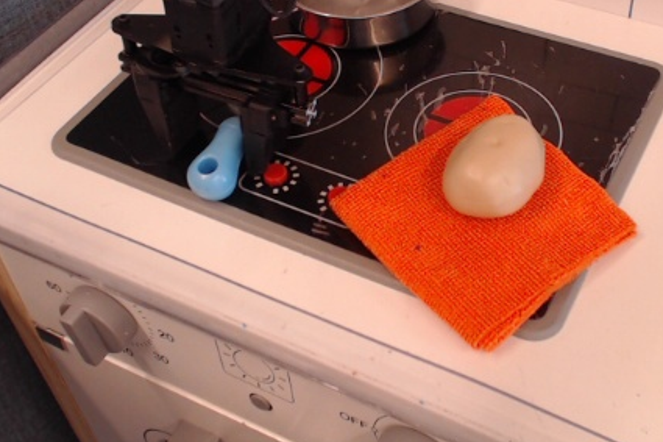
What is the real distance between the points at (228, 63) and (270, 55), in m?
0.02
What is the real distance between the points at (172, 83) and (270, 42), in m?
0.06
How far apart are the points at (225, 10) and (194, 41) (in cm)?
2.3
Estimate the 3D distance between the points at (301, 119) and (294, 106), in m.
0.007
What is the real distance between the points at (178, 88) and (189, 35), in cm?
4.5
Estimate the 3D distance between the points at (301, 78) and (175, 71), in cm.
7.2
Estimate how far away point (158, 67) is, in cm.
45.2
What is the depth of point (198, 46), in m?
0.42
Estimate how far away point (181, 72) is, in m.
0.45
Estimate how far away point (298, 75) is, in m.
0.42
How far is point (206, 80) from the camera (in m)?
0.45
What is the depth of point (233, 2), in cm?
41.4
